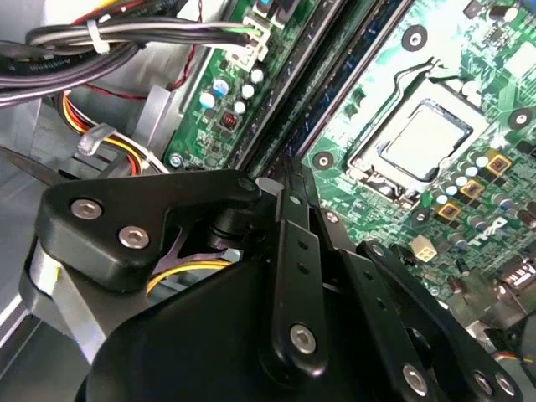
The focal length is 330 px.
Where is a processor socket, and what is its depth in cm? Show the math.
Position in the image: (422, 142)
Endpoints: (378, 192), (453, 92)
Size in pixels = sqrt((453 - 378)^2 + (192 - 92)^2) = 125 px
Real size: about 6.5 cm
Depth = focal length * real size / size in pixels = 330 * 6.5 / 125 = 17.2 cm
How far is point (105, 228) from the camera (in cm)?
7.3
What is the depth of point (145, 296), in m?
0.08
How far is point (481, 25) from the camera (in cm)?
15.2
